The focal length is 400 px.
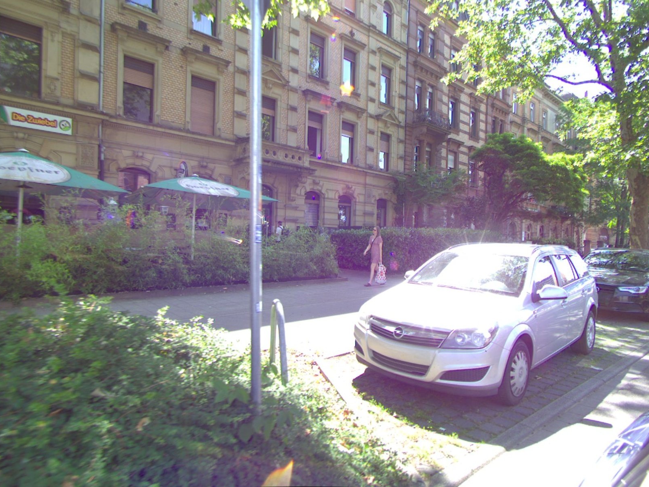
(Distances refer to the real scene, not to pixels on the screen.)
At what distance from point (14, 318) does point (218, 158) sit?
11.0 m

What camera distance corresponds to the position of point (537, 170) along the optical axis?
19855mm

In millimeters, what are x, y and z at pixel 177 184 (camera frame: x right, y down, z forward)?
(-4022, -1546, 10798)

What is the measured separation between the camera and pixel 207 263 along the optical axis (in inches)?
381

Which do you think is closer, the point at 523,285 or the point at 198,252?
the point at 523,285

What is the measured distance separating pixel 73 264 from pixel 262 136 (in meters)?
7.10

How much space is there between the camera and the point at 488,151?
2119 cm

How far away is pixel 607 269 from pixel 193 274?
9.29 meters

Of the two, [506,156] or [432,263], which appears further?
[506,156]

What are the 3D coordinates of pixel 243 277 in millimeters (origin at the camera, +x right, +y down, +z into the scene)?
(-2050, 827, 10165)

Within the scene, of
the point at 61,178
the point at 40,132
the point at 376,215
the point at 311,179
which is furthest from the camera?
the point at 376,215

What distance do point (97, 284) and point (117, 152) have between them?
720 centimetres

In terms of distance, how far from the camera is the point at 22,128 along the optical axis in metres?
11.5

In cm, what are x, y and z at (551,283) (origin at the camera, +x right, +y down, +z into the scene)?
(251, 42, 460)

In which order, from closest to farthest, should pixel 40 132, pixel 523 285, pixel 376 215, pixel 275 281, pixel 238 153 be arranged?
pixel 523 285 → pixel 275 281 → pixel 40 132 → pixel 238 153 → pixel 376 215

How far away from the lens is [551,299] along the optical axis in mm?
4567

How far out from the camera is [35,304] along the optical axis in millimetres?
7086

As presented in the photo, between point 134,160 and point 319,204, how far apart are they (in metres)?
9.31

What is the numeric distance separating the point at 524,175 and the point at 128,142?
17.7m

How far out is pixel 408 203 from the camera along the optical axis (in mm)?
24281

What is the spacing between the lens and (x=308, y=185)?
1950 cm

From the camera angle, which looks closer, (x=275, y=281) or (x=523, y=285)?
(x=523, y=285)

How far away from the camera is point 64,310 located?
686 centimetres
